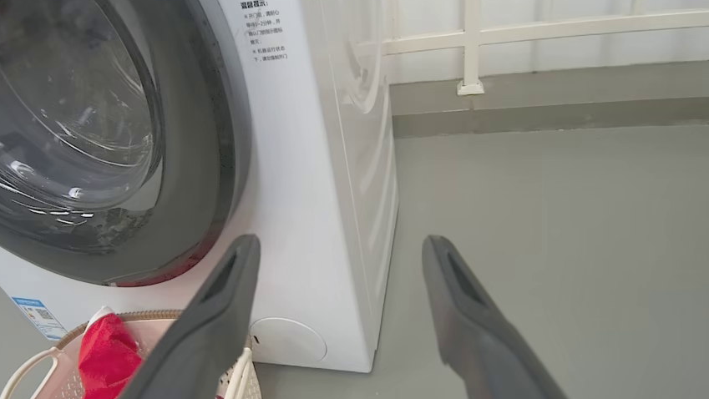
camera range to the surface at <518, 132>: 1.042 meters
3D dist the surface at <437, 20> to the white railing seen at <587, 22>: 0.338 meters
camera-nearest of the surface at <546, 106> and the surface at <425, 396>: The surface at <425, 396>
the white railing seen at <587, 22> range from camera: 0.946 meters
which nearer the surface at <437, 20> vs the surface at <323, 271>: The surface at <323, 271>
the surface at <518, 132> to the surface at <621, 22> dist: 0.326 meters
camera range to the surface at <665, 16>: 0.921 meters
